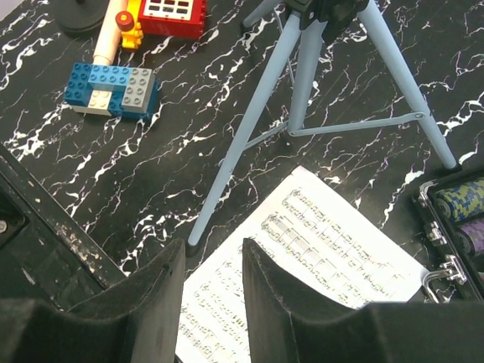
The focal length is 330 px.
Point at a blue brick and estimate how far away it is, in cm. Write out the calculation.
Pixel: (106, 77)
Opposite edges: (109, 90), (110, 66)
Apparent size = √((110 - 109)² + (90 - 66)²) = 24 px
Real size ≈ 3.5 cm
Distance = focal length × real size / apparent size = 330 × 3.5 / 24 = 48.1 cm
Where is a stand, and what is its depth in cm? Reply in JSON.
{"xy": [304, 24], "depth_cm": 23.2}
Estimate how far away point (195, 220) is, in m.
0.458
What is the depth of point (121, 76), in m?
0.490
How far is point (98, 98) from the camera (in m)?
0.507
